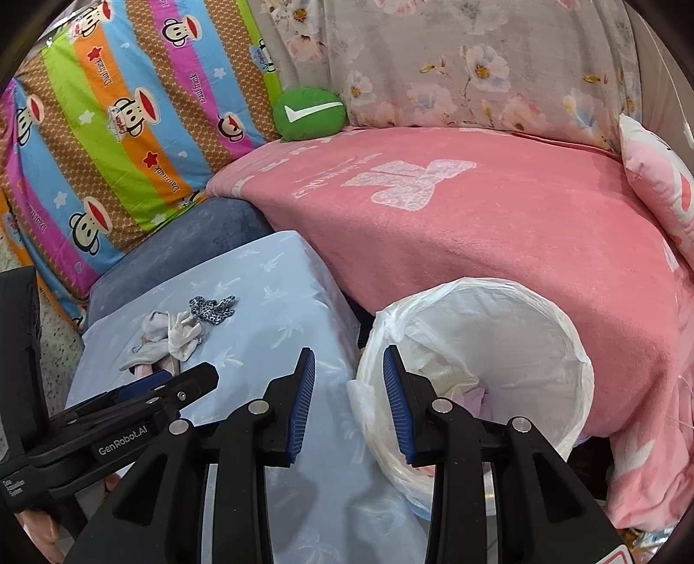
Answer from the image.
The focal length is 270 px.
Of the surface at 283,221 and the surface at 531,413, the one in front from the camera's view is the surface at 531,413.
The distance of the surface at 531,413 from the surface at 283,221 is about 27.1 inches.
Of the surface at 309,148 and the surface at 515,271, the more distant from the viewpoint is the surface at 309,148.
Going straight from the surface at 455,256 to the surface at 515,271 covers 3.5 inches.
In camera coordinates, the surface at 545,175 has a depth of 16.2 inches.
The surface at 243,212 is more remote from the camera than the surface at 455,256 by 17.7 inches.
